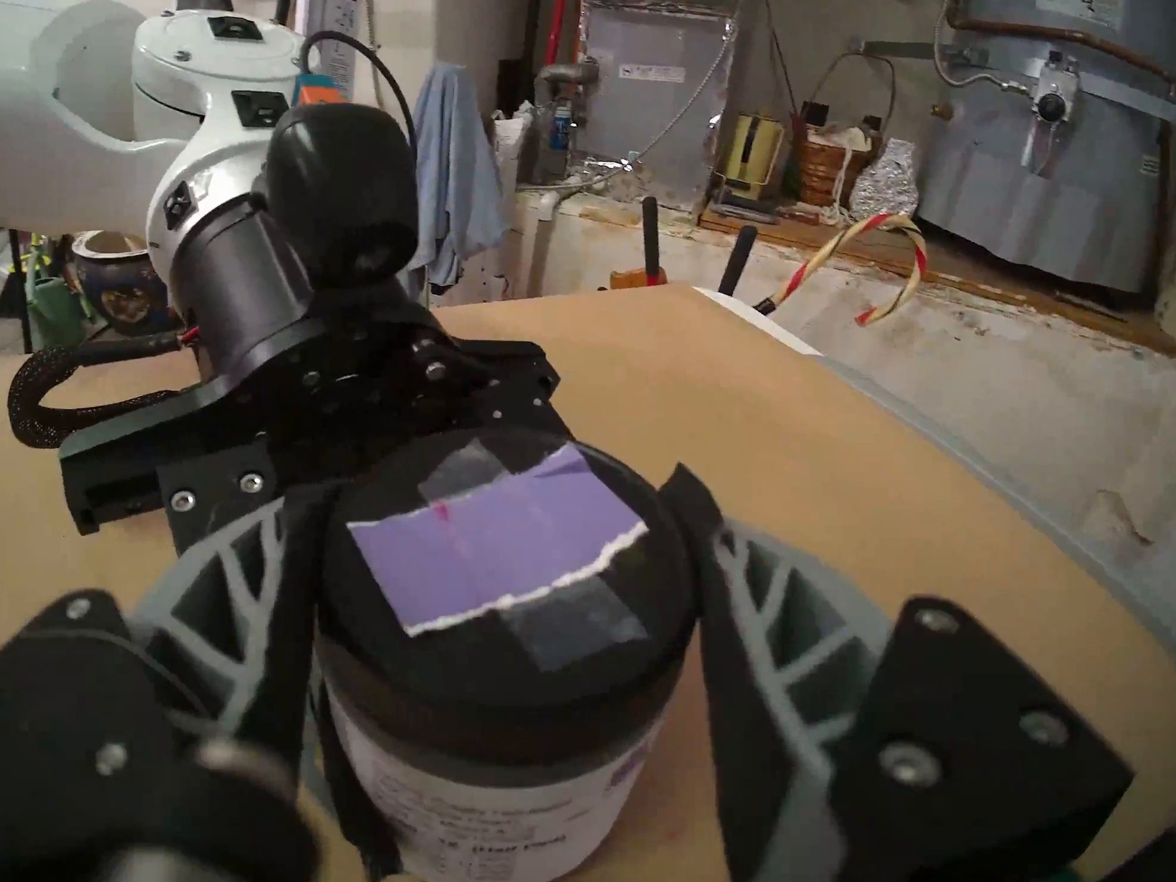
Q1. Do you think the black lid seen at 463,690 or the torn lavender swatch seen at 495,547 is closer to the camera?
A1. black lid

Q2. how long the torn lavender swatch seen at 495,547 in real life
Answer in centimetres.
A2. 4.7

